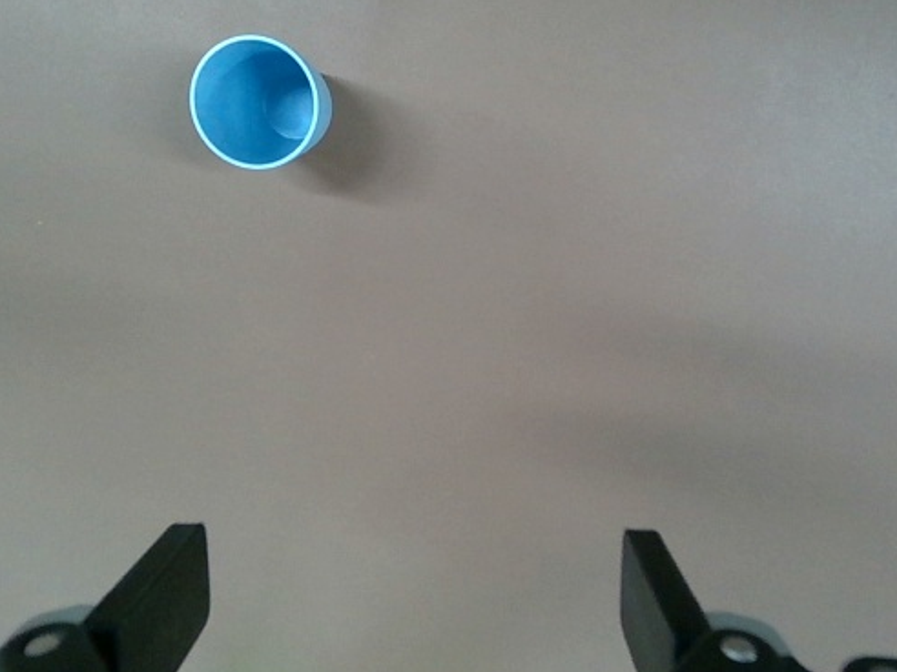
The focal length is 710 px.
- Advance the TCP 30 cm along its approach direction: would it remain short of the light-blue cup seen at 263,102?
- Yes.
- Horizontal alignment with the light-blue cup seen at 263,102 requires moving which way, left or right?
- Left.
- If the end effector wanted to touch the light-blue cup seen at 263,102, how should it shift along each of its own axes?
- Left: 13.7 cm, then up: 15.3 cm, then forward: 37.8 cm.
